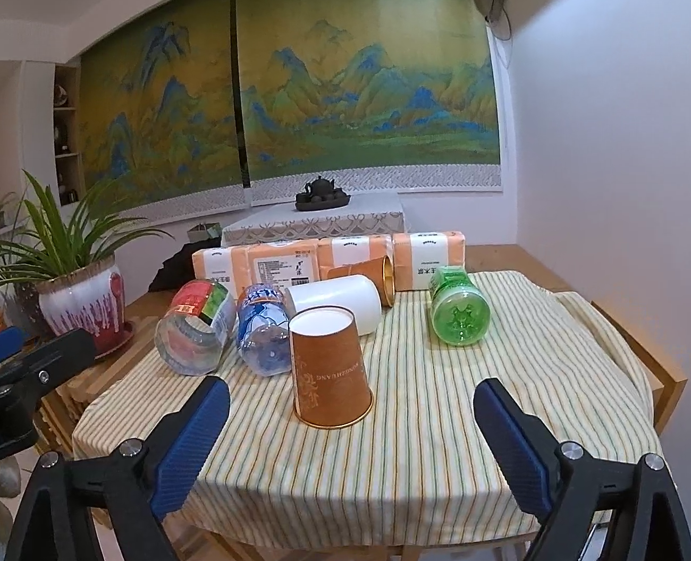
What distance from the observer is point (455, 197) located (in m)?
1.74

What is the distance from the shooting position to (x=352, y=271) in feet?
1.47

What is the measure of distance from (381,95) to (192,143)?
1.18 metres

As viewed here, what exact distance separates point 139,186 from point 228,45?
1121mm

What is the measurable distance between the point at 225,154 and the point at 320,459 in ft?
6.33

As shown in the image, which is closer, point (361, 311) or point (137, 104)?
point (361, 311)

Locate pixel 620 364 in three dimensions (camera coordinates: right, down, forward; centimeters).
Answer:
(32.5, 9.7, 27.6)

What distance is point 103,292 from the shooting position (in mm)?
388

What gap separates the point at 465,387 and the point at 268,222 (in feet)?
3.62

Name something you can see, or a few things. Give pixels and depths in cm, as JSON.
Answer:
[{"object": "white cup", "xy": [347, 294], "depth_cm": 35.9}, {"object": "potted plant", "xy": [78, 298], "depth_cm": 35.2}, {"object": "orange paper cup", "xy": [330, 372], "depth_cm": 23.9}, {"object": "green bottle", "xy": [458, 311], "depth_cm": 33.4}, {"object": "striped tablecloth", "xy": [429, 431], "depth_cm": 23.6}, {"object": "red-labelled bottle", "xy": [195, 327], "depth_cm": 31.2}]

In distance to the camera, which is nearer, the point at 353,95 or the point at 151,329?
the point at 151,329

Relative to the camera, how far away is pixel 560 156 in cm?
111.5

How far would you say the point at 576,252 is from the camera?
1094 millimetres

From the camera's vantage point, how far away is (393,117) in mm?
1631

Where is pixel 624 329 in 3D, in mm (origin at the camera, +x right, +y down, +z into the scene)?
(407, 69, 347)

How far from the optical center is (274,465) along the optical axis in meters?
0.21

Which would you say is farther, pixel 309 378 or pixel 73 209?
pixel 73 209

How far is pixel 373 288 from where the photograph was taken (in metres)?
0.37
